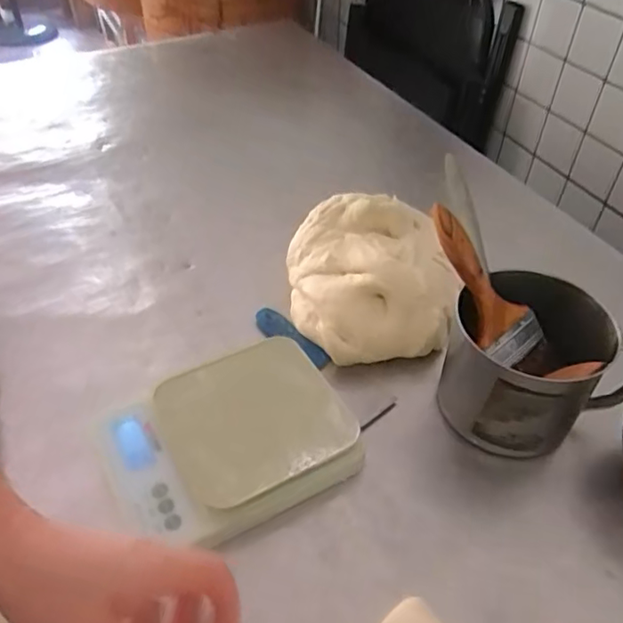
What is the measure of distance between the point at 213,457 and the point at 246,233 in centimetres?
33.8

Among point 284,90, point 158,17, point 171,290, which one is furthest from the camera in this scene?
point 158,17

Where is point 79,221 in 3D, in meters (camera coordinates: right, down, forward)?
(-0.297, -0.116, 0.728)

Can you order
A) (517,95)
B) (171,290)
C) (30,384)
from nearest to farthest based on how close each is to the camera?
1. (30,384)
2. (171,290)
3. (517,95)

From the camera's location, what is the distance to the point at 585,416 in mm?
500

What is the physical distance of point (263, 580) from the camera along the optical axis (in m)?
0.400

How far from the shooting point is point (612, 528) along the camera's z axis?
45.0cm

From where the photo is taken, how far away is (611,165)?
1.071 metres

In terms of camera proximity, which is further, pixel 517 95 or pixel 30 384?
pixel 517 95

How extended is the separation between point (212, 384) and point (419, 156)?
0.518 metres

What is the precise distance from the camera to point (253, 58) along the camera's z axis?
1.177 metres

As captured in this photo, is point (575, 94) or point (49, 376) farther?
point (575, 94)

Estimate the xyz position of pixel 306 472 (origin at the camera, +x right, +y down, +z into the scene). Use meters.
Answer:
(-0.004, 0.123, 0.436)

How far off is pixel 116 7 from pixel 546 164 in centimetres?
158.1

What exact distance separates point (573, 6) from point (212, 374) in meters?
0.994

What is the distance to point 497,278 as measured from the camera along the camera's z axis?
0.500 metres

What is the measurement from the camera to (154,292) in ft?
2.037

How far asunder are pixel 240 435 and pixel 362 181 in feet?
1.598

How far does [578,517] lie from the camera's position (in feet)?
1.506

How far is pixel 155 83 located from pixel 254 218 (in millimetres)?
490

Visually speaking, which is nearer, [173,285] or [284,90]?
[173,285]

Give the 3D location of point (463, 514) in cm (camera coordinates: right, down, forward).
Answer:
(12.2, 16.4, 45.8)

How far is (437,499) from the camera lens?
46.7cm
